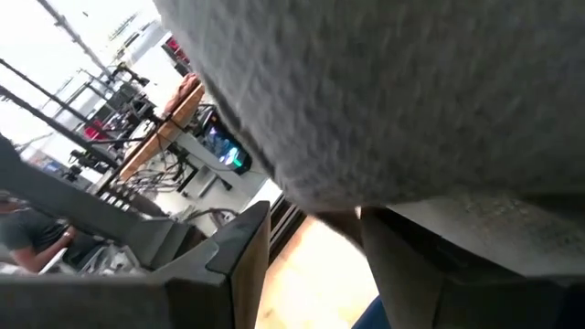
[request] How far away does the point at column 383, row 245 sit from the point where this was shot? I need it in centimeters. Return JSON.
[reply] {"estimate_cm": 9.1}
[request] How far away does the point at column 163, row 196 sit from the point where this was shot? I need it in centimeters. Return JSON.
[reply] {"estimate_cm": 294.8}
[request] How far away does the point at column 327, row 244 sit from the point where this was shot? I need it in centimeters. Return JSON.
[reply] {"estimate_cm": 39.1}
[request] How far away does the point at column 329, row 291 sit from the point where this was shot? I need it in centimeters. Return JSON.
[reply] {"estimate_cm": 34.0}
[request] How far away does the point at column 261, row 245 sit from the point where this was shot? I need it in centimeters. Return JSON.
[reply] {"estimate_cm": 8.7}
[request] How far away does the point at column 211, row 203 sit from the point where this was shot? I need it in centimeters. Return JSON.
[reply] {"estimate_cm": 250.2}
